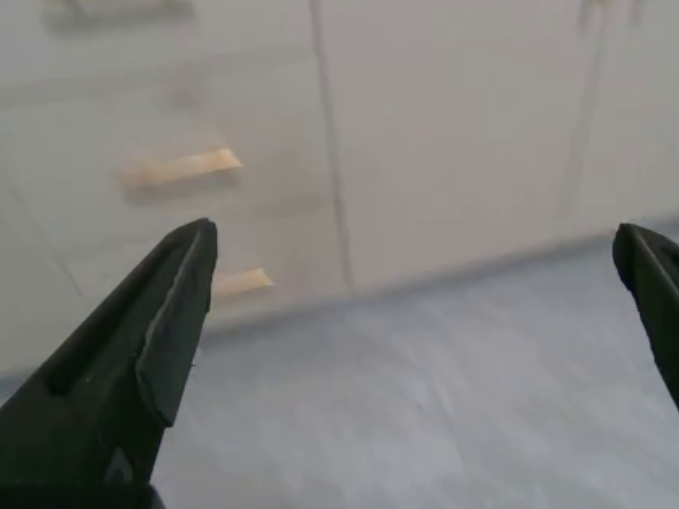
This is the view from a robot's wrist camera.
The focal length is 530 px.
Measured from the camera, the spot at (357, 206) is 87.1 cm away.
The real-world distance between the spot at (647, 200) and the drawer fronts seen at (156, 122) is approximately 92.3 cm.
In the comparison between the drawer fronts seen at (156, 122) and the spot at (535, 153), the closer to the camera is the drawer fronts seen at (156, 122).
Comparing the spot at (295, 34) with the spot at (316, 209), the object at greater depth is the spot at (316, 209).
